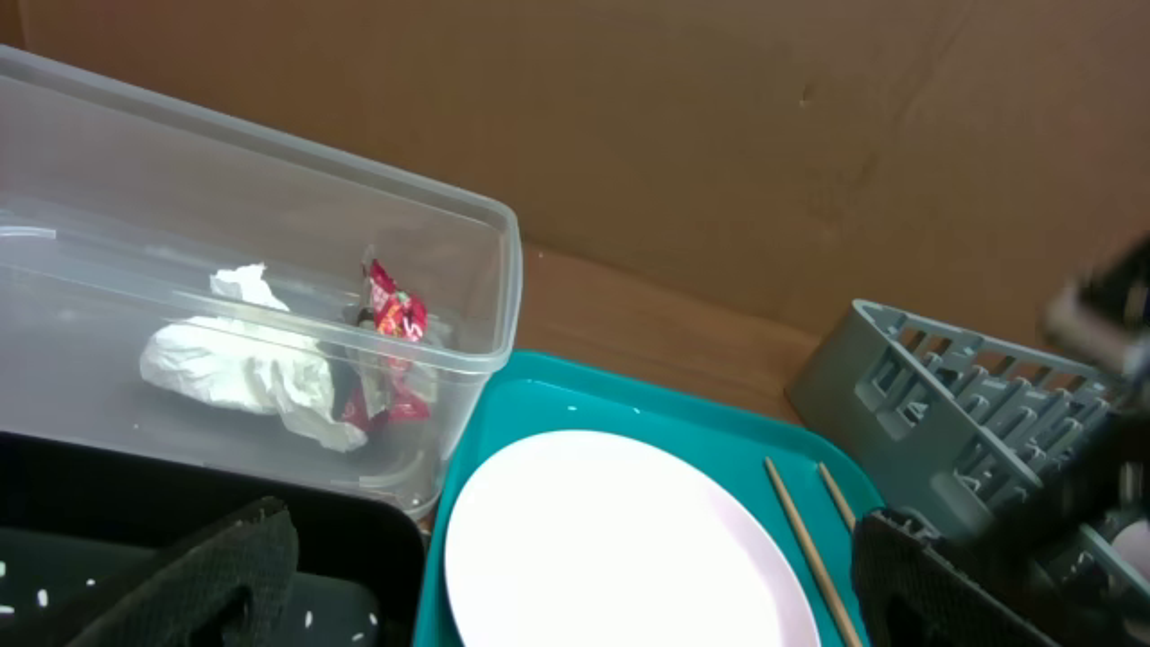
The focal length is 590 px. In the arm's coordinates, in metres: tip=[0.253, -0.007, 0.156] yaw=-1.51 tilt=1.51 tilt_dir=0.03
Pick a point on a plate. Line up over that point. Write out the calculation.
Plate: pixel (620, 550)
Going straight down, the gripper lands: below the image
Gap right in the image: about 0.086 m
Gap up in the image: about 0.139 m
Image right, in the arm's axes = (cos(yaw), sin(yaw)) = (cos(-1.51), sin(-1.51)) = (0.061, -0.998)
Image up, in the arm's axes = (-sin(yaw), cos(yaw)) = (0.998, 0.061)
Move = gap right * image right + gap up * image up = 0.086 * (0.061, -0.998) + 0.139 * (0.998, 0.061) = (0.144, -0.077) m
New position = tip + move = (0.253, -0.007) + (0.144, -0.077) = (0.397, -0.084) m
Distance to move = sqrt(0.144^2 + (-0.077)^2) = 0.163 m
Lined up before moving (within 0.02 m)? 0.163 >= 0.02, so no
